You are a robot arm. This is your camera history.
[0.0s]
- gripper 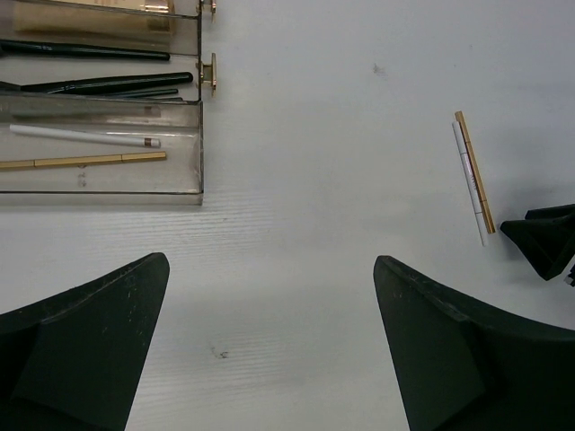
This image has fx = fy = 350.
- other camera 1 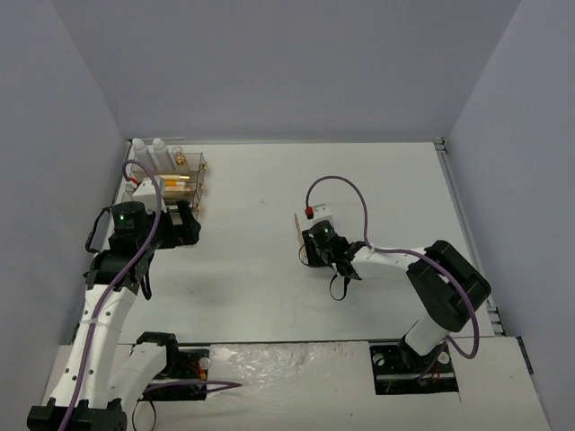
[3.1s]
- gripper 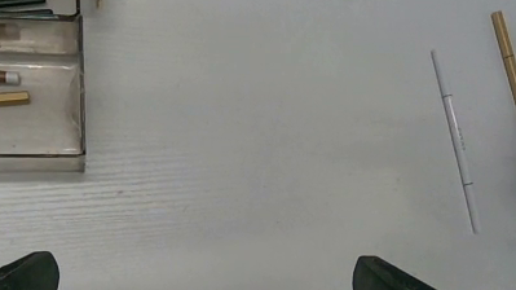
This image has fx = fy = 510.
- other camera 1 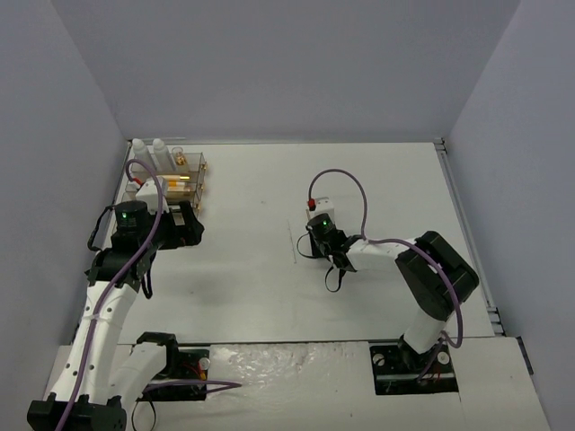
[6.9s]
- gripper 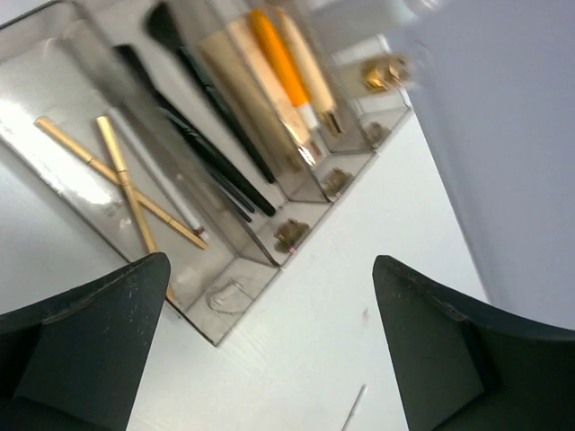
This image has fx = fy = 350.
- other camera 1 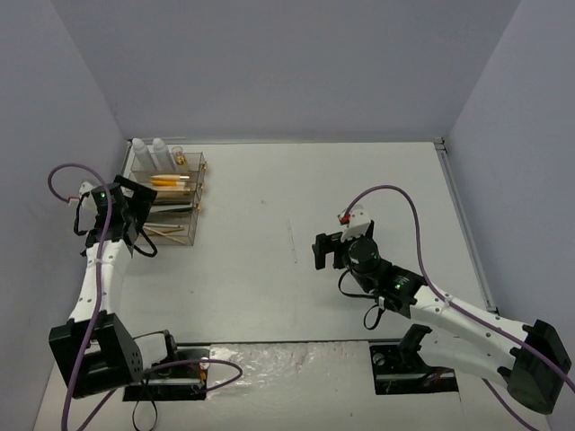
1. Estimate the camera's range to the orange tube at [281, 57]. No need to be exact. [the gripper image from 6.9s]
~31 cm
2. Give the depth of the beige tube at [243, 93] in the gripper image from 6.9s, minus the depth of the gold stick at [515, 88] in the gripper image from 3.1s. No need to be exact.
-12 cm
